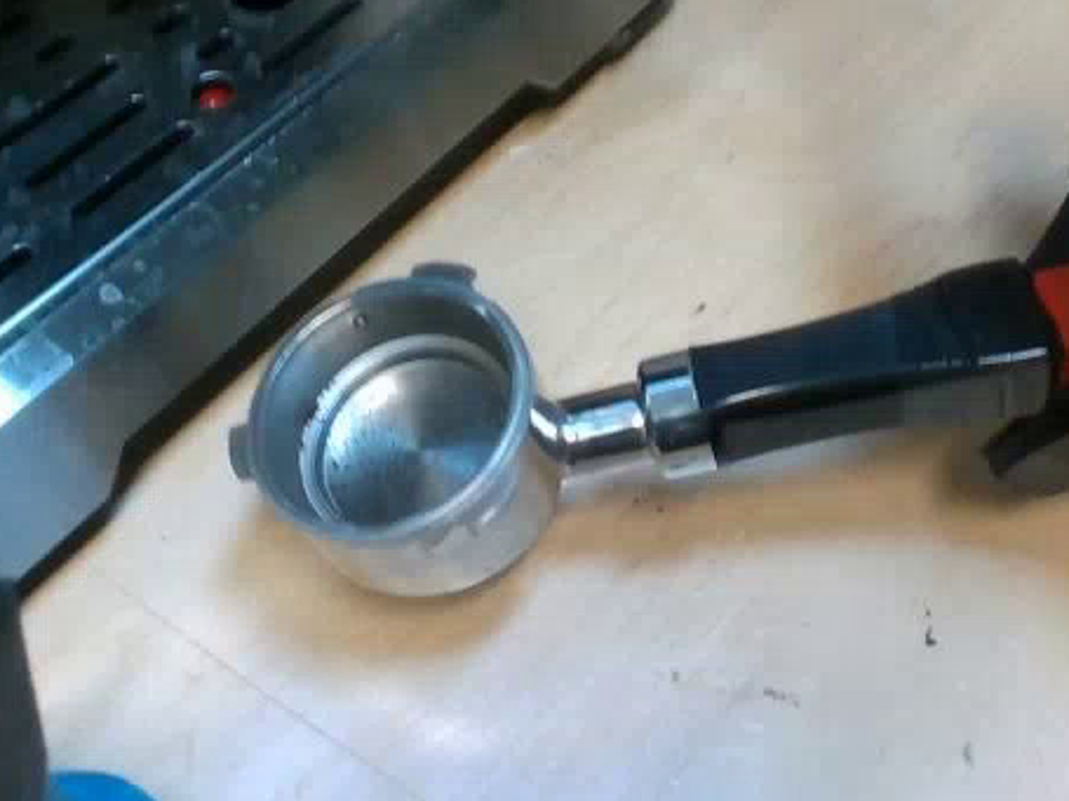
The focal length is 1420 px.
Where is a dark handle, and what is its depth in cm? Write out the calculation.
Pixel: (952, 353)
Edges: (705, 413), (1051, 327)
Apparent size = sqrt((1051 - 705)^2 + (413 - 327)^2) = 357 px
Physical size ≈ 7.0 cm
Distance = focal length * physical size / apparent size = 1420 * 7.0 / 357 = 27.8 cm
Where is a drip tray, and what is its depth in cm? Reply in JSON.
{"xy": [118, 130], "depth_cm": 34.1}
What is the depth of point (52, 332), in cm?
30.5
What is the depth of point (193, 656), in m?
0.318
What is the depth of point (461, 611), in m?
0.325
